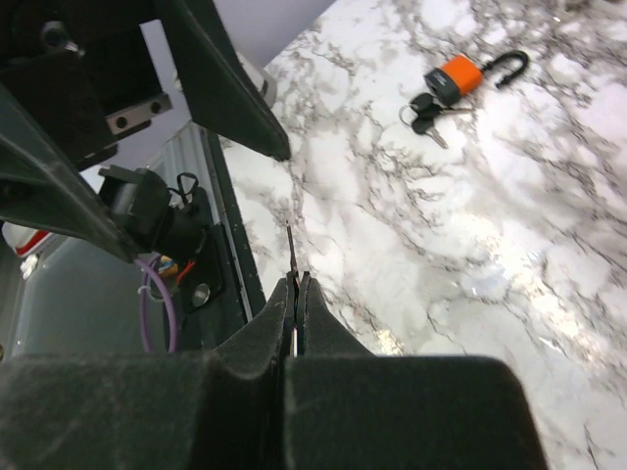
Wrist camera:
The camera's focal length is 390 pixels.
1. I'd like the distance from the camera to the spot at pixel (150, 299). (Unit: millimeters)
551 millimeters
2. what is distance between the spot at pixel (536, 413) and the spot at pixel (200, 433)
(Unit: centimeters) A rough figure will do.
29 centimeters
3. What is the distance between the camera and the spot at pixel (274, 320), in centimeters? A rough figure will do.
10 centimeters
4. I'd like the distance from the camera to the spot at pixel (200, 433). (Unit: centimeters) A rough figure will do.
4 centimeters
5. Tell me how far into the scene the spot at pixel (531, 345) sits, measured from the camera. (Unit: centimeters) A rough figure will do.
27 centimeters
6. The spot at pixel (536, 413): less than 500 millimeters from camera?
Yes
